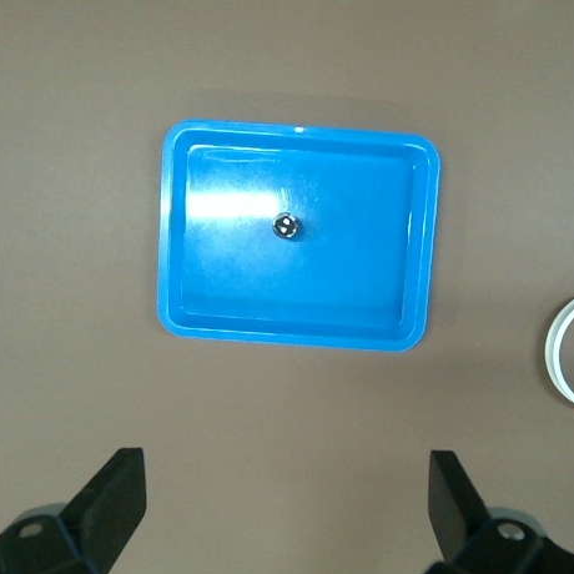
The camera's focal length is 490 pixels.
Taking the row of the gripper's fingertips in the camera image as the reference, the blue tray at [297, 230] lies above it.
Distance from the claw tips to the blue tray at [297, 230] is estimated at 428 mm.
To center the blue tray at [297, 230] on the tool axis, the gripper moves 13 mm to the left and 102 mm up.
